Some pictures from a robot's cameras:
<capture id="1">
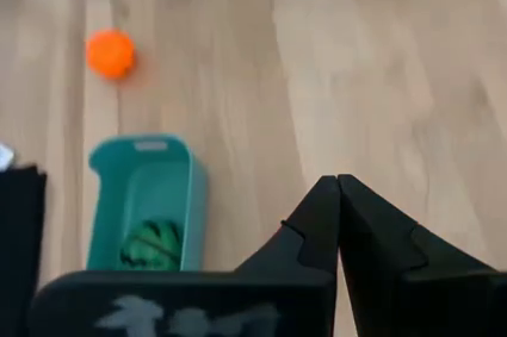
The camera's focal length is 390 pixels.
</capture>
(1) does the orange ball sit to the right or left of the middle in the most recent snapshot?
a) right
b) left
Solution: b
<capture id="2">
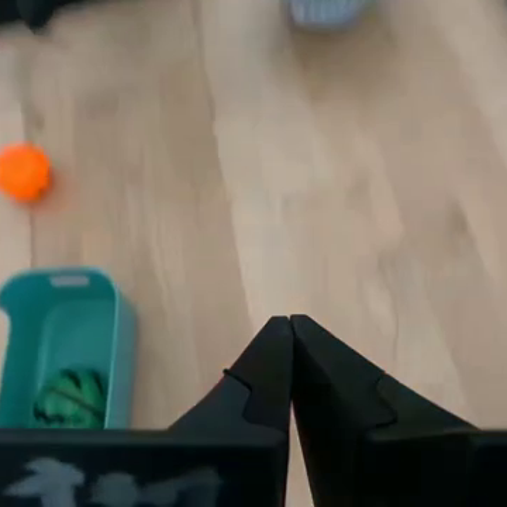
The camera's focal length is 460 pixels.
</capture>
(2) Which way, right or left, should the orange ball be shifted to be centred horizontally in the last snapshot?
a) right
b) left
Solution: a
